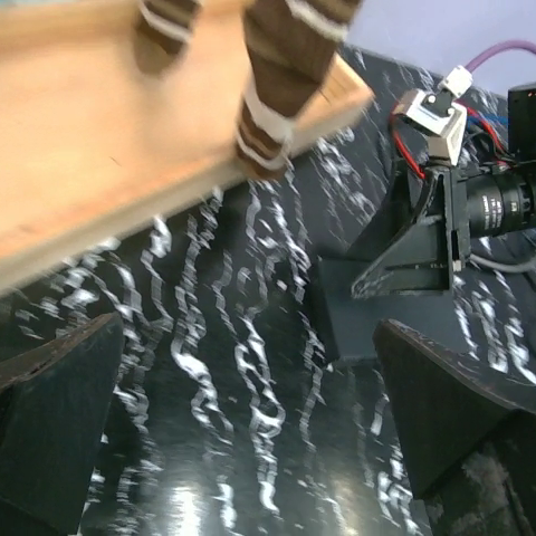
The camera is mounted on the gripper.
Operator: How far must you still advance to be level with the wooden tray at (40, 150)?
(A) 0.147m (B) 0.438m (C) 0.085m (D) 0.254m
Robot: (D)
